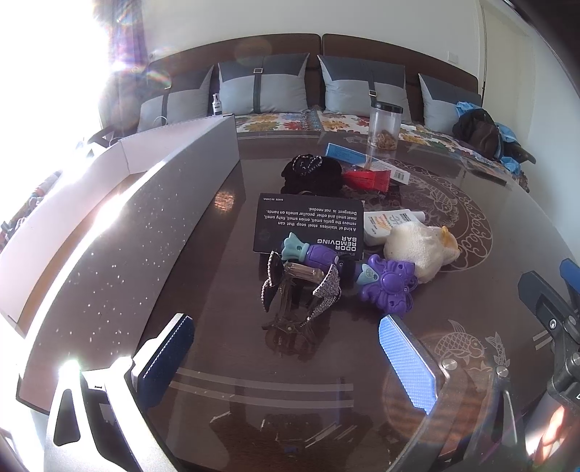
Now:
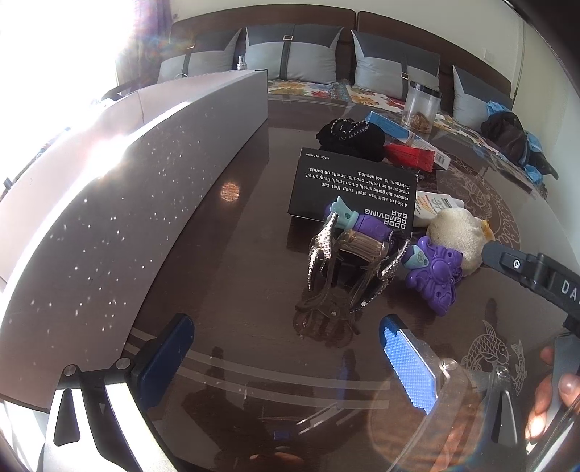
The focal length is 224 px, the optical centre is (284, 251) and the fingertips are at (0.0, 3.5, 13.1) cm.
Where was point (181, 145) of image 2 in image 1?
[162, 200]
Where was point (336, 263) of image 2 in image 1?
[291, 288]
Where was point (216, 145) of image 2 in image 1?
[193, 194]
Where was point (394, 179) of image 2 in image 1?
[342, 208]
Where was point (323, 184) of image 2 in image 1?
[279, 223]
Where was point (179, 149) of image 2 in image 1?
[160, 204]
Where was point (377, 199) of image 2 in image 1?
[327, 229]
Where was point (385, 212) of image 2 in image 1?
[336, 239]
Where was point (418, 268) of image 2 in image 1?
[368, 283]
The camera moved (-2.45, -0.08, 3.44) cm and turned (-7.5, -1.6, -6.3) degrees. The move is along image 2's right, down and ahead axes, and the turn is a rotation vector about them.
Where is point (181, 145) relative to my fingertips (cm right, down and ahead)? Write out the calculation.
Match in image 1: (162, 200)
Lens distortion: too large to triangulate
Depth by eye ≈ 15.5 cm
Right of the camera ≈ -8.4 cm
Down from the camera ≈ -8.7 cm
From the fingertips = (right, down, depth) - fingertips = (-8.4, -8.7, 15.5) - (0.0, 3.5, 13.1) = (-8.4, -12.2, 2.4) cm
Between the fingers? no
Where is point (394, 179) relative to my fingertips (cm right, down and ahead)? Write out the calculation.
Match in image 1: (342, 208)
Lens distortion: too large to triangulate
Depth by eye ≈ 15.8 cm
Right of the camera ≈ 8.9 cm
Down from the camera ≈ -5.8 cm
From the fingertips = (right, down, depth) - fingertips = (8.9, -5.8, 15.8) - (0.0, 3.5, 13.1) = (8.9, -9.3, 2.7) cm
Between the fingers? no
